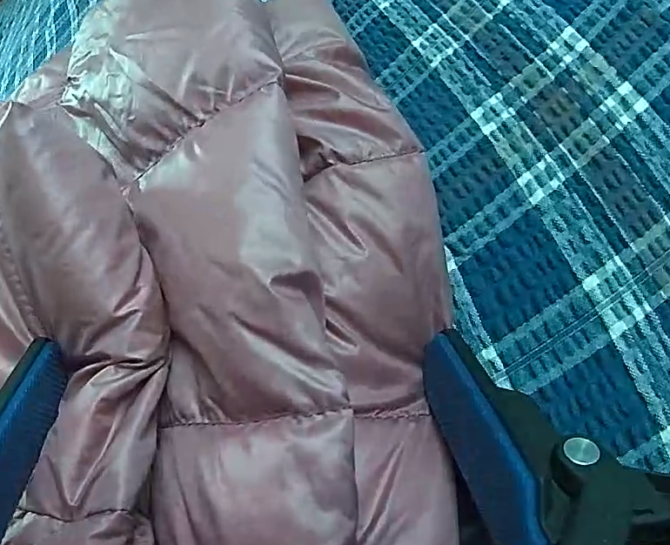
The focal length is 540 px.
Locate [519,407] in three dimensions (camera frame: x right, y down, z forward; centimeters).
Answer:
(3.5, 2.5, 9.3)

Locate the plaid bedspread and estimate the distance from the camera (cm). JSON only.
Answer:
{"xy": [629, 13], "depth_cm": 13.3}

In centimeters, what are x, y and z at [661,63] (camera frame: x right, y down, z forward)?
(9.6, -5.4, 12.4)

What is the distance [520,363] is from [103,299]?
3.95 inches

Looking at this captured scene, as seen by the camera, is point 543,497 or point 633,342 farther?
point 633,342

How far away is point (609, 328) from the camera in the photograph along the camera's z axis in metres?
0.12

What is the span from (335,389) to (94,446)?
0.05m

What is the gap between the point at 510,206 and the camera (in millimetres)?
144

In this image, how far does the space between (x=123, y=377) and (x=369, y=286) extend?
57 millimetres

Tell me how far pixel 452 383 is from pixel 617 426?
0.150ft

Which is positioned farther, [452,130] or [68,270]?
[452,130]

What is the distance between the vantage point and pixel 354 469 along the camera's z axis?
104 mm

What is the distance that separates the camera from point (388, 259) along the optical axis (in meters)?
0.12

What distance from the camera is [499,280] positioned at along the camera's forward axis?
0.14m

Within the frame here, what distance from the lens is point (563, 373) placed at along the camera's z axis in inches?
4.81

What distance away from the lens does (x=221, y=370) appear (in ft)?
0.35

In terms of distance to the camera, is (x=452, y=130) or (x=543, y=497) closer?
(x=543, y=497)

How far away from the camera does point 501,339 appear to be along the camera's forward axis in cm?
13.4
